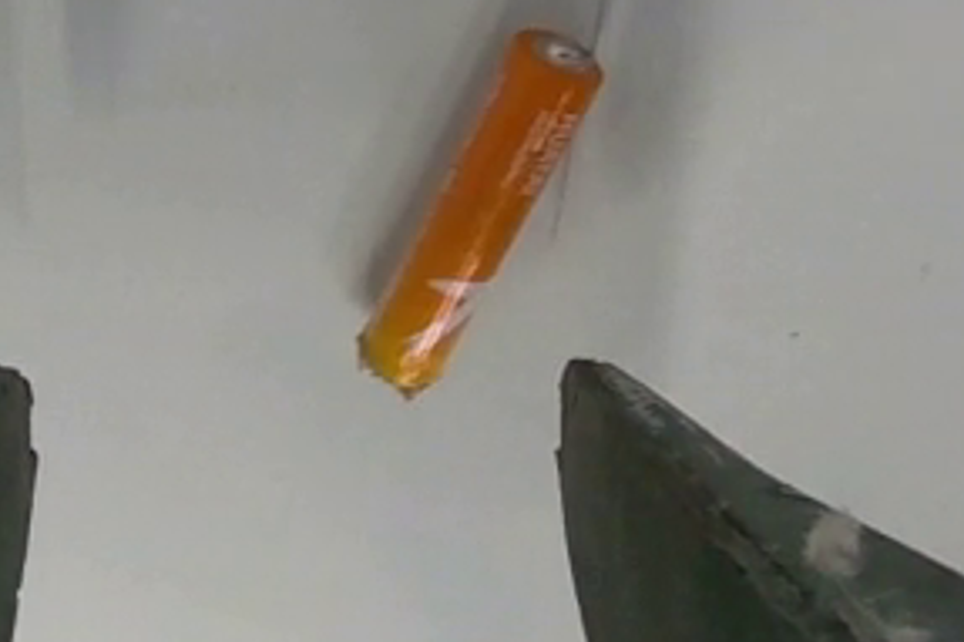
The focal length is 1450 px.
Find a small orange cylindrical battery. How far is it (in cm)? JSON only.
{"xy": [552, 78], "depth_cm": 14.9}
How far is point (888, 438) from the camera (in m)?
0.172
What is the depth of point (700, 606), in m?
0.098
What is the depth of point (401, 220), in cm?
16.5
